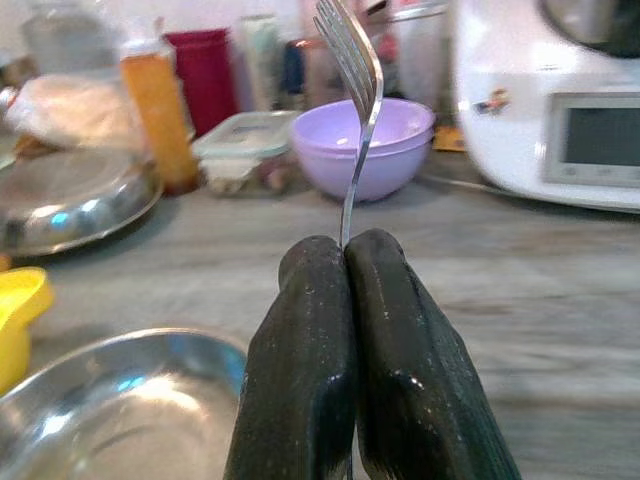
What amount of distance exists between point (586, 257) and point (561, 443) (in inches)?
6.38

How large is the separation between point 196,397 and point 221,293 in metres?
0.10

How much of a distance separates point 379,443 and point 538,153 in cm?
34.8

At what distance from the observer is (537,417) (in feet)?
0.65

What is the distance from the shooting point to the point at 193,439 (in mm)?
201

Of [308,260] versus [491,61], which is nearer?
[308,260]

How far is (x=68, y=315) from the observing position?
0.30m

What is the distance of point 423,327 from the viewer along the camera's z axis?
6.3 cm

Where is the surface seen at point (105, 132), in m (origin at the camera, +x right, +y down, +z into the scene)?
(-0.243, -0.116, 0.461)

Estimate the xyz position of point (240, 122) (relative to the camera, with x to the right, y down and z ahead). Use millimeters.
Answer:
(-97, -138, 500)

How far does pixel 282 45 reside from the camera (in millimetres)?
575

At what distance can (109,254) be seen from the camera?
0.38m

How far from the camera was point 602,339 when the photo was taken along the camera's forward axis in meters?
0.23

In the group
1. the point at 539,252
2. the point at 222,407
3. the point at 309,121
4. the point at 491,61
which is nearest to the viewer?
the point at 222,407

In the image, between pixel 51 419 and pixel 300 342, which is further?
pixel 51 419

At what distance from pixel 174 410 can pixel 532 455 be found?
175 millimetres

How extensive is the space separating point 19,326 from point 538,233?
36.3 cm

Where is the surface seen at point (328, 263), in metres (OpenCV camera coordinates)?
(0.002, 0.006, 0.077)

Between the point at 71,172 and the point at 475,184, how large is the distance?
408mm

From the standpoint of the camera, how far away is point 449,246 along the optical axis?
32.9cm

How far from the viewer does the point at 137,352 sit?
231 mm

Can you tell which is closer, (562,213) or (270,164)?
(562,213)

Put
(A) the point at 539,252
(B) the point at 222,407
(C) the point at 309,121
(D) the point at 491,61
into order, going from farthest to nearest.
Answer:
(C) the point at 309,121, (D) the point at 491,61, (A) the point at 539,252, (B) the point at 222,407
